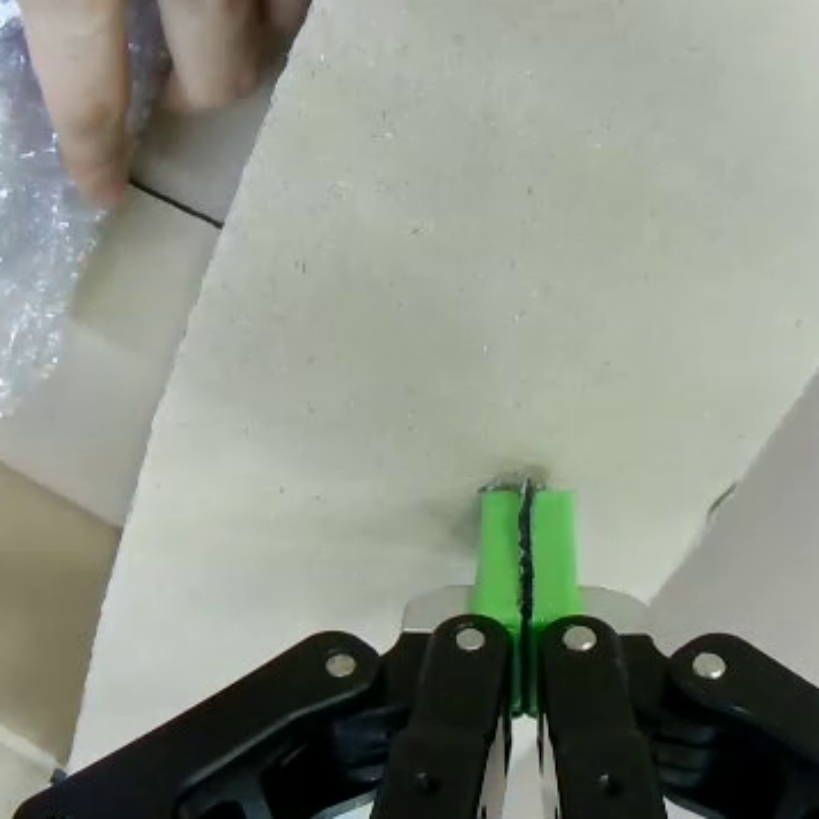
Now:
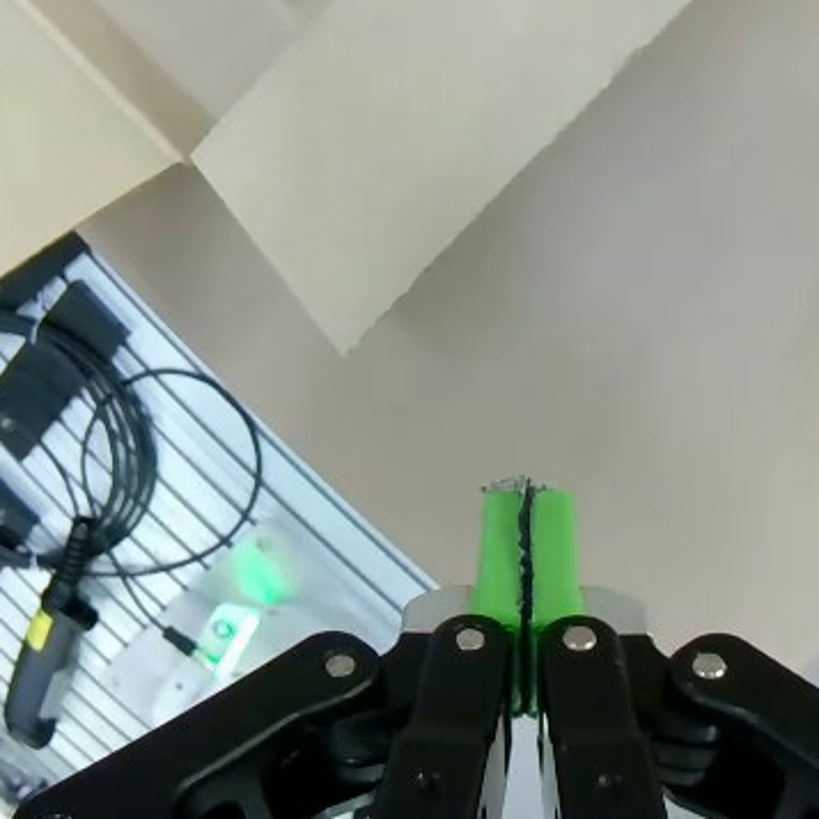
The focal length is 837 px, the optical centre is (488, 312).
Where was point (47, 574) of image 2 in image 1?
hidden
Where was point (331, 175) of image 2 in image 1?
out of view
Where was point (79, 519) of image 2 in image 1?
hidden
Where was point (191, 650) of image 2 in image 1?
out of view
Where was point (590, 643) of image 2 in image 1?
on the gripper
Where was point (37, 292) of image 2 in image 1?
hidden
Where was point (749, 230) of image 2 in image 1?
out of view
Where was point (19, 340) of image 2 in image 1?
hidden
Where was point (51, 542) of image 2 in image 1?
hidden
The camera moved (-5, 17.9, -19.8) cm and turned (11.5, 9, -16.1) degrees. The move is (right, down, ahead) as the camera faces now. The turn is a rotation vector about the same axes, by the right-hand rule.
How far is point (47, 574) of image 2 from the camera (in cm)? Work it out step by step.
Same point in image 1: hidden, so can't triangulate
Depth ≈ 61.7 cm
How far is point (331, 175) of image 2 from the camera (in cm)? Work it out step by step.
Same point in image 1: out of view, so can't triangulate
Depth ≈ 30.1 cm
